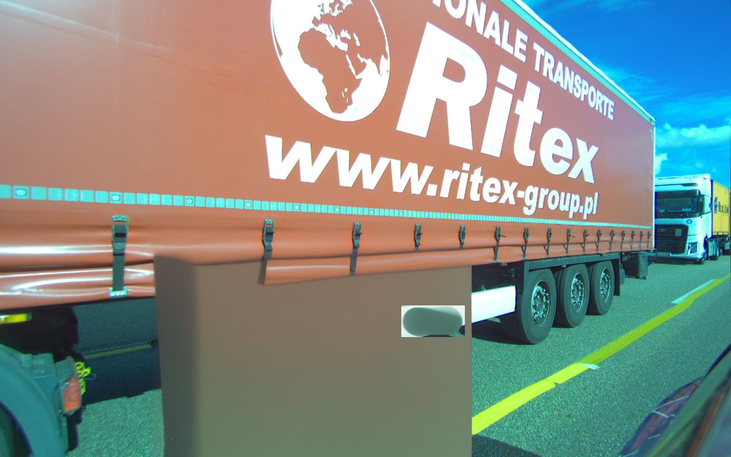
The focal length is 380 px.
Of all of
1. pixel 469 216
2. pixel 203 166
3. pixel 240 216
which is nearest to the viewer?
pixel 203 166

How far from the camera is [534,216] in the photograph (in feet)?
15.0

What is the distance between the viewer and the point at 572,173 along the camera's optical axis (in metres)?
5.27

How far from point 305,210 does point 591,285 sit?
5.50 m

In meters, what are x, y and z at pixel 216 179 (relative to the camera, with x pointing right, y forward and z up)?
(-0.89, 2.35, 0.27)

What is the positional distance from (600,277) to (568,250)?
1.73 meters

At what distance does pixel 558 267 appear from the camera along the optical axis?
5.56m

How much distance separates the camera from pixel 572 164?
207 inches

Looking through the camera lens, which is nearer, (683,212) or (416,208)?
(416,208)

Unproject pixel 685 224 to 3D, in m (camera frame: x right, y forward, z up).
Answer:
(13.94, 16.21, -0.03)

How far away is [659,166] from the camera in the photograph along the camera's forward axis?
28.5ft

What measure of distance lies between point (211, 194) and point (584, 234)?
5.37 meters

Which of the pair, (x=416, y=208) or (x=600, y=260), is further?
(x=600, y=260)

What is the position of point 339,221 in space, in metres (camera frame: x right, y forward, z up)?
(-0.18, 3.13, 0.02)

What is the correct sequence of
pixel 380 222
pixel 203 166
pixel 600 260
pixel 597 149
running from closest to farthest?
pixel 203 166
pixel 380 222
pixel 597 149
pixel 600 260

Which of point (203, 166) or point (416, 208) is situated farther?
point (416, 208)

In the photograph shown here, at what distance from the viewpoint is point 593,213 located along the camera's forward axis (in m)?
5.85

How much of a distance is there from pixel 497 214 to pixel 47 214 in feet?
12.1

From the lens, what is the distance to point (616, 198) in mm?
6559

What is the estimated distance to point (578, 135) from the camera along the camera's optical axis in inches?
214

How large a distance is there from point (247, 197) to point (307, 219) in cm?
85

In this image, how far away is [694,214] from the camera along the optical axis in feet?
52.6

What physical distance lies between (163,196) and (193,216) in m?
0.38
